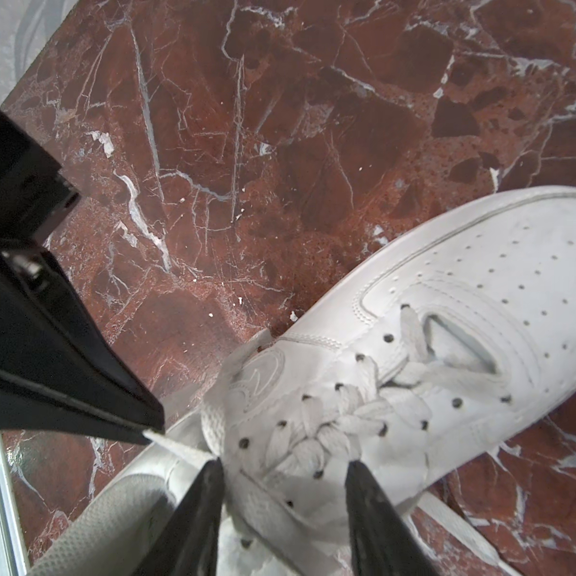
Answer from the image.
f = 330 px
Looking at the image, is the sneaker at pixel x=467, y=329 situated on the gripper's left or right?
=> right
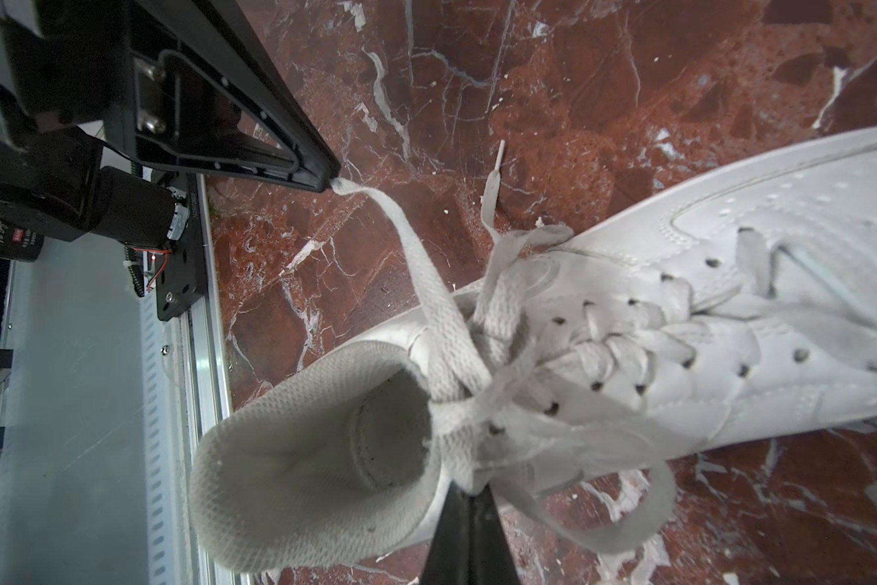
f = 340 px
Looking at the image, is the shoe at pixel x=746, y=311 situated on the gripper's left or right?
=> right
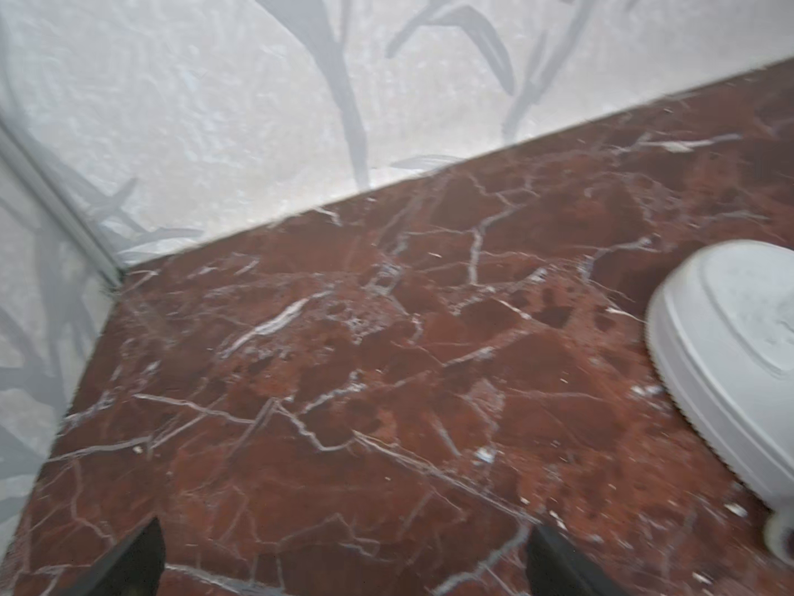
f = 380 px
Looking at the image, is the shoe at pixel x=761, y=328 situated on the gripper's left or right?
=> right
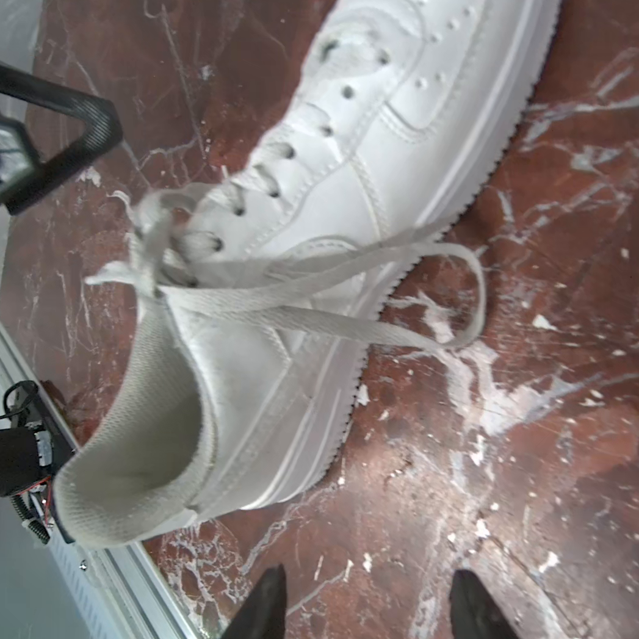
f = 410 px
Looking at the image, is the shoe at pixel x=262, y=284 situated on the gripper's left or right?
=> left
